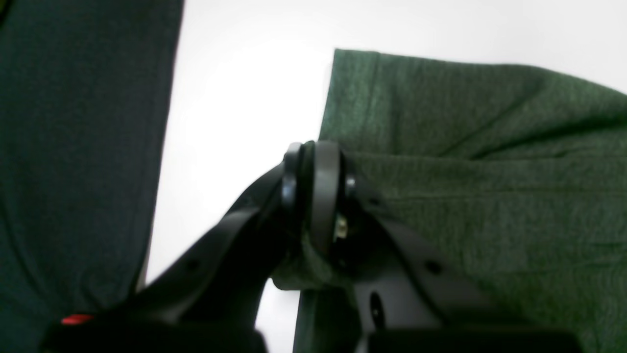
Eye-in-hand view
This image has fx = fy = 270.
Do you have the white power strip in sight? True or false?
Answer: False
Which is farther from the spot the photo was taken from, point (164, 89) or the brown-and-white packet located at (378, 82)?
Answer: No brown-and-white packet in view
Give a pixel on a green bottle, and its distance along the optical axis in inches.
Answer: No green bottle in view
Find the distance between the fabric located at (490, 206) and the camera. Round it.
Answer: Around 5 inches
